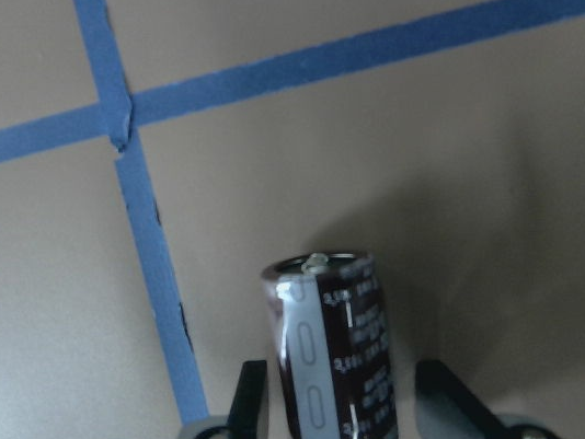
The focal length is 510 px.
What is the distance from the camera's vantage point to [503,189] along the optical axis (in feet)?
0.45

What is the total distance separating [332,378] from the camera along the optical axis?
0.12m

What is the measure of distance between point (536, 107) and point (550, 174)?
0.02m

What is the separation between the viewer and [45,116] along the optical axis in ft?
0.52

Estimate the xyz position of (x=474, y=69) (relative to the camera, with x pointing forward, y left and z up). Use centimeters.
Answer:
(13.4, -4.9, 4.1)

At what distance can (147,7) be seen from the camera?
0.484 ft

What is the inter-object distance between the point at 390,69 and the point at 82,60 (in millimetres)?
92

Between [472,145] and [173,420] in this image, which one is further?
[173,420]

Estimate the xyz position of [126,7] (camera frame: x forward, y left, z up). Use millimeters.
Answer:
(149, 49, 63)

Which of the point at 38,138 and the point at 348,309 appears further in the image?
the point at 38,138

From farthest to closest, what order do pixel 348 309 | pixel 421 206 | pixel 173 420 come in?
pixel 173 420 → pixel 421 206 → pixel 348 309

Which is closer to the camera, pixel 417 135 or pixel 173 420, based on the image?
pixel 417 135

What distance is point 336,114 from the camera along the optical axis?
0.14 meters

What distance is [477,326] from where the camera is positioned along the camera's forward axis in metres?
0.14

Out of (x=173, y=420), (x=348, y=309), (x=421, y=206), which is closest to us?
(x=348, y=309)

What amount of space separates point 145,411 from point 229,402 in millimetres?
29

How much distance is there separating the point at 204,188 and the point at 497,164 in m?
0.08

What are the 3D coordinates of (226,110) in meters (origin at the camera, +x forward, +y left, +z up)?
(0.148, 0.019, 0.032)

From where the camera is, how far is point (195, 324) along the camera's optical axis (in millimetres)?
159

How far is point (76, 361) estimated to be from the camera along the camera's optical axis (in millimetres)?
168

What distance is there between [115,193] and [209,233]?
32mm

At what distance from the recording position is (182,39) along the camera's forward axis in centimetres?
14.7

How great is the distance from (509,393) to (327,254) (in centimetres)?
6.6
